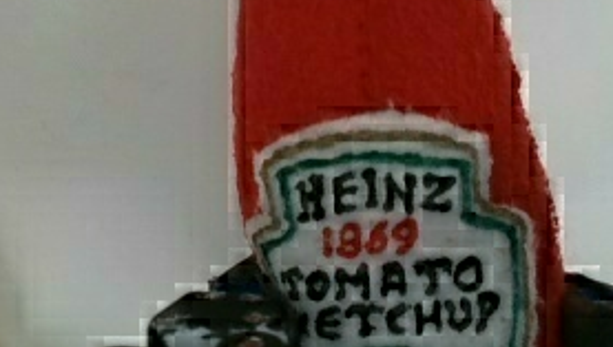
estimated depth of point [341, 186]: 14 cm
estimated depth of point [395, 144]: 14 cm
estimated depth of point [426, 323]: 14 cm
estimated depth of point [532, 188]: 14 cm
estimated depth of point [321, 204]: 14 cm
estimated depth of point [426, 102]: 14 cm
